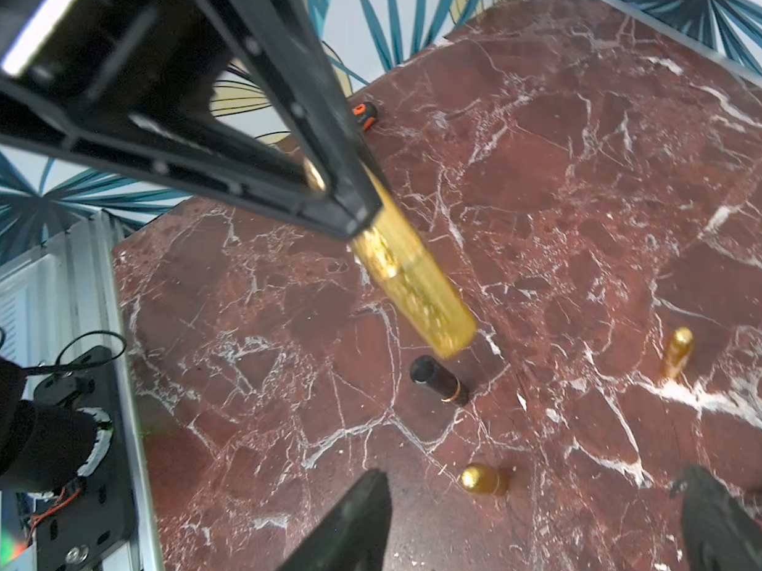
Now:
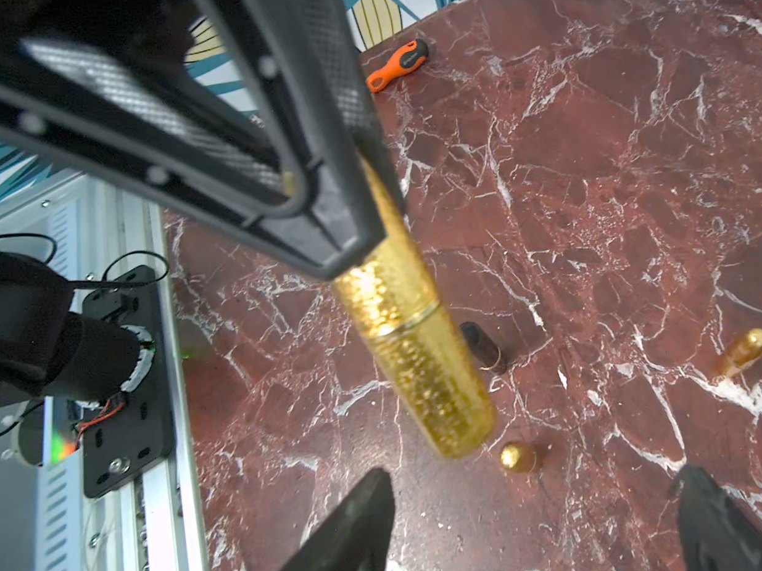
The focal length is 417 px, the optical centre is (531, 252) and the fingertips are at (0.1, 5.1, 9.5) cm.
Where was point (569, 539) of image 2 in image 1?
[539, 556]
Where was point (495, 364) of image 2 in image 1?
[455, 395]
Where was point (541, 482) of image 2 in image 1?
[508, 504]
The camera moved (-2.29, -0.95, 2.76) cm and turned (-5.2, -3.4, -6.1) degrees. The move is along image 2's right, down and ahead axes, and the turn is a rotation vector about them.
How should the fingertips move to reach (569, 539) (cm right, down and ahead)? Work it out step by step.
In image 1: (539, 556)
Lens distortion: small
With the camera's turn undone = (539, 556) rotated by (5.2, 3.4, 6.1) degrees = (534, 502)
Disparity in y = 502 - 539 = -37 px
Pixels from centre = 502 - 252 = 250 px
Depth = (focal length × move down - pixels from centre × move ahead) / disparity = (417 × (-0.95) - 250 × 2.76) / (-37) = (-396.15 - 690) / (-37) = -1086.15 / (-37) = 29.4 cm
Right of the camera ≈ 2.7 cm
Down from the camera ≈ 18.9 cm
From the fingertips = (right, down, depth) - fingertips = (2.7, 18.9, 29.4) - (0.1, 5.1, 9.5) = (2.6, 13.8, 19.9) cm
Between the fingers? no
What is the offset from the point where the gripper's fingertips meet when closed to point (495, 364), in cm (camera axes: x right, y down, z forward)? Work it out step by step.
In image 1: (455, 395)
Lens distortion: small
With the camera's turn undone = (455, 395) rotated by (5.2, 3.4, 6.1) degrees = (470, 346)
Disparity in x = 470 - 495 = -25 px
Pixels from centre = 470 - 531 = -61 px
Depth = (focal length × move right - pixels from centre × move ahead) / disparity = (417 × (-2.29) - (-61) × 2.76) / (-25) = (-954.93 - (-168.36)) / (-25) = -786.57 / (-25) = 31.5 cm
Right of the camera ≈ -2.7 cm
Down from the camera ≈ 7.9 cm
From the fingertips = (right, down, depth) - fingertips = (-2.7, 7.9, 31.5) - (0.1, 5.1, 9.5) = (-2.8, 2.8, 22.0) cm
Between the fingers? no
